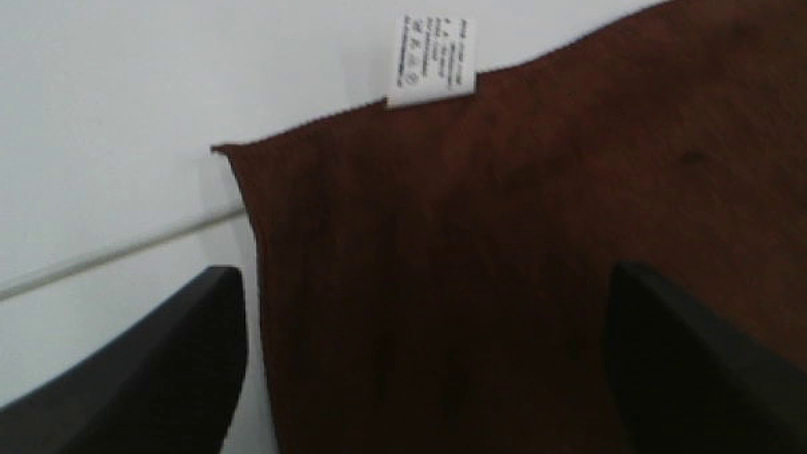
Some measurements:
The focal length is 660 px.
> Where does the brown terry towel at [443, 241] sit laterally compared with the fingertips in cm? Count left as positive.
-0.7
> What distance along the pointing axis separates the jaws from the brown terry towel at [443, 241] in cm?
8.4
